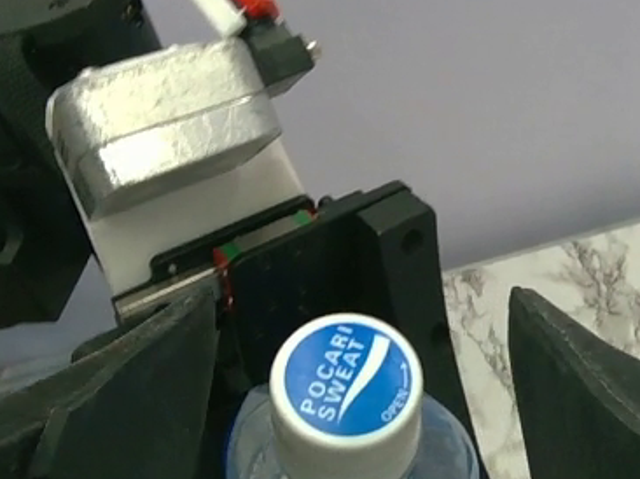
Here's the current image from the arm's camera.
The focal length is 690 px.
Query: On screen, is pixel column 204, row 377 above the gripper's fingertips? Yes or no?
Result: no
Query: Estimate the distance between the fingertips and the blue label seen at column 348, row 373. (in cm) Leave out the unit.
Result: 2.1
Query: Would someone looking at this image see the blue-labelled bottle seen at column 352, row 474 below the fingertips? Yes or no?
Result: yes
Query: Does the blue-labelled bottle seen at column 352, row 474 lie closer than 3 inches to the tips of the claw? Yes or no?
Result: yes
